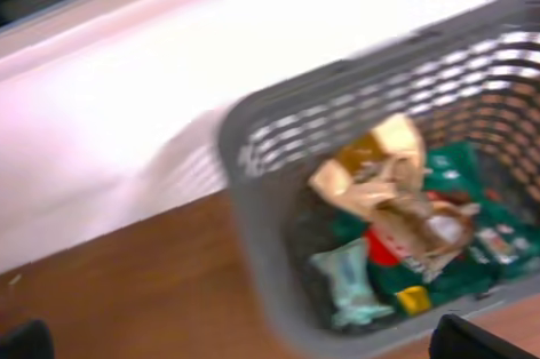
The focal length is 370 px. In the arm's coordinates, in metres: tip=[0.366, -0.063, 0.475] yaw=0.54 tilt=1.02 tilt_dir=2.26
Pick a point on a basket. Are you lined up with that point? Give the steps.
Basket: at (251, 217)
Spot straight below the gripper: below the image
Gap right in the image ~ -0.049 m
Gap up in the image ~ 0.159 m
Image right, in the arm's axes = (cos(yaw), sin(yaw)) = (cos(0.54), sin(0.54)) = (0.858, 0.514)
Image up, in the arm's axes = (-sin(yaw), cos(yaw)) = (-0.514, 0.858)
Move = gap right * image right + gap up * image up = -0.049 * (0.858, 0.514) + 0.159 * (-0.514, 0.858) = (-0.124, 0.111) m
Goal = tip + move = (0.366, -0.063) + (-0.124, 0.111) = (0.242, 0.048) m
Distance to move = sqrt((-0.124)**2 + 0.111**2) = 0.166 m
Lined up (within 0.02 m)? 0.166 >= 0.02, so no
